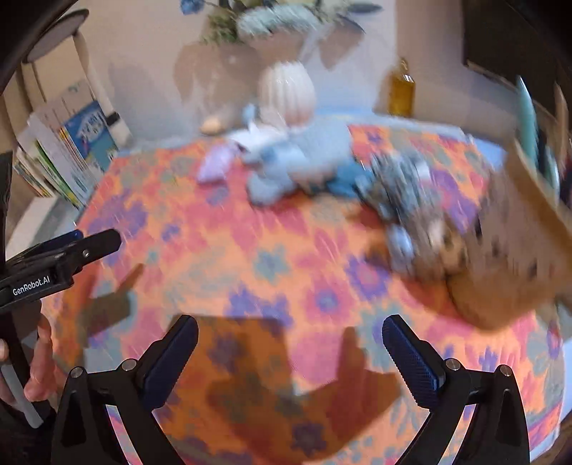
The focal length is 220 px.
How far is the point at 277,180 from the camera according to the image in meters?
0.21

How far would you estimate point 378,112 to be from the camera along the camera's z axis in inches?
14.30

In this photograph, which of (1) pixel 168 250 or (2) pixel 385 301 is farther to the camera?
(1) pixel 168 250

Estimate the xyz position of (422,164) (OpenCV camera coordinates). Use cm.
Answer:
(13.1, -8.7, 17.5)

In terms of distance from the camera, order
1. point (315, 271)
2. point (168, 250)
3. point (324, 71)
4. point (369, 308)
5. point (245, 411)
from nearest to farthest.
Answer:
point (245, 411), point (369, 308), point (315, 271), point (168, 250), point (324, 71)

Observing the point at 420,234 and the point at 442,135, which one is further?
the point at 442,135

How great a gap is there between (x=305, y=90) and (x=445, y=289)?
0.31 meters

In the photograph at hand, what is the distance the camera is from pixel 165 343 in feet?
0.25

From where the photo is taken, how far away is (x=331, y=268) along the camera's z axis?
0.18 m

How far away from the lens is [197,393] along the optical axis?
5.11 inches

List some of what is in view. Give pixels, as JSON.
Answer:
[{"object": "cardboard tub", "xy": [515, 250]}]

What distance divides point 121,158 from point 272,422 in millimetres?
550

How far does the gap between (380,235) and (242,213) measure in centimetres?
13.9

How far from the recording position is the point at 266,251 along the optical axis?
0.19 meters

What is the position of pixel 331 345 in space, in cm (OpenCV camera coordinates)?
(3.0, 6.4, 14.2)

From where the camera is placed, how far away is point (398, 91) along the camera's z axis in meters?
0.30

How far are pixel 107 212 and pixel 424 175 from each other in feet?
1.52

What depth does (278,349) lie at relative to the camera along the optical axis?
0.14 meters
